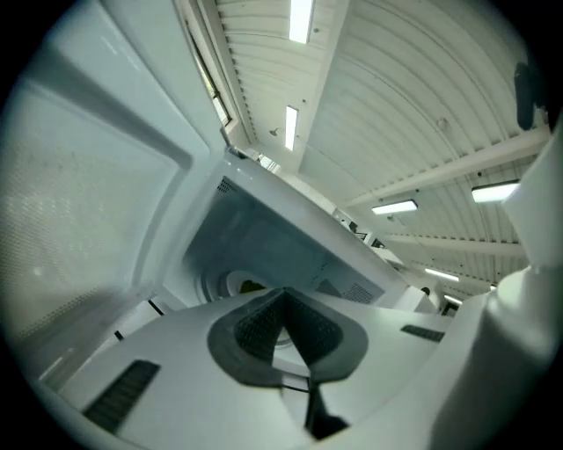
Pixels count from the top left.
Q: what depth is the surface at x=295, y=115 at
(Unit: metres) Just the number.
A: 1.30
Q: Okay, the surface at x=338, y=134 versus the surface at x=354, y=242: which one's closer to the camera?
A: surface at x=354, y=242
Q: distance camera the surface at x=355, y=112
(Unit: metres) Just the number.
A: 1.06
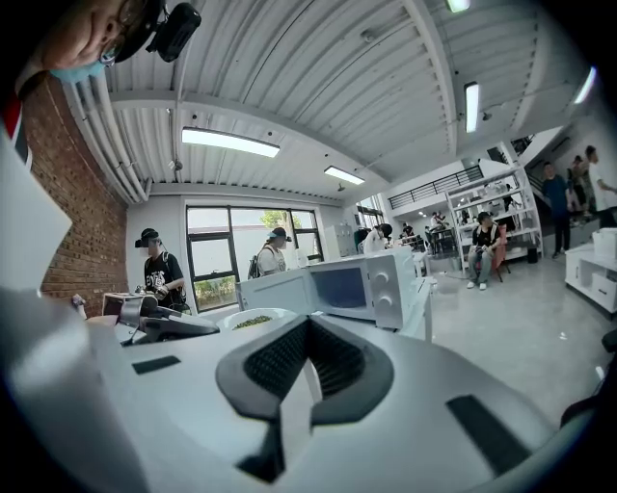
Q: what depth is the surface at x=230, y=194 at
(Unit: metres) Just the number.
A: 2.12
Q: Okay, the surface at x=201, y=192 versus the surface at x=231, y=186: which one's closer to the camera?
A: surface at x=201, y=192
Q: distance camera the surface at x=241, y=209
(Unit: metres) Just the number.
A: 2.48
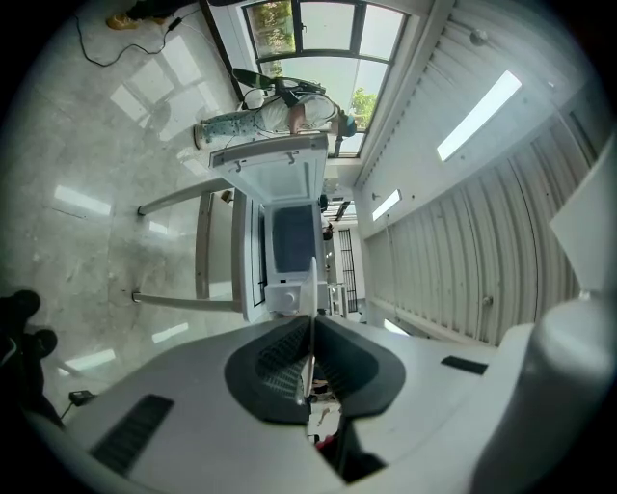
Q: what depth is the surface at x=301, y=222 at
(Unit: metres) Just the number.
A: 0.46
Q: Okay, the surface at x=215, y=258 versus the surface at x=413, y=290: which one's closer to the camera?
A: surface at x=215, y=258
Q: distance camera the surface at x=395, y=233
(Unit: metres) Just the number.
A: 2.19
